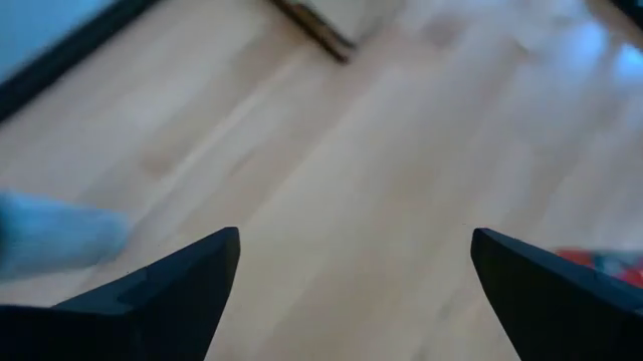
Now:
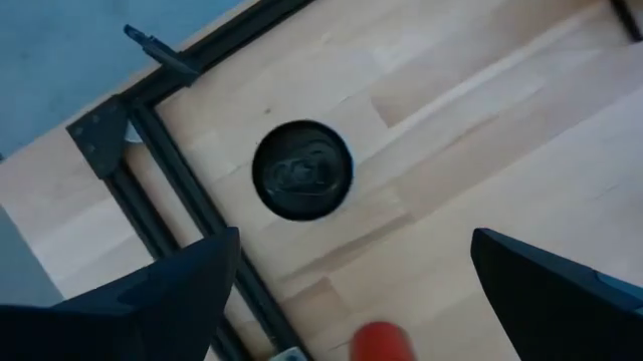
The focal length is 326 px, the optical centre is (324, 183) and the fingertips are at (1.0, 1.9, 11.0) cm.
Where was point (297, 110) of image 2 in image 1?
[60, 187]
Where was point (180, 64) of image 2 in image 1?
out of view
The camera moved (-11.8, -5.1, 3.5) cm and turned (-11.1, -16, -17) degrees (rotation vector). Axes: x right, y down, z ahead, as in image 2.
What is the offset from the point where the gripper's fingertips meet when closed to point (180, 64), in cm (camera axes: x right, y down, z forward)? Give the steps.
Match in image 1: out of view, so can't triangulate
Depth by eye ≈ 29.5 cm
Right of the camera ≈ -13.2 cm
Down from the camera ≈ -10.9 cm
From the fingertips = (right, down, depth) − fingertips = (-13.2, -10.9, 29.5) − (1.0, 1.9, 11.0) = (-14.2, -12.8, 18.5) cm
Would closing now pinch that exact spot? no
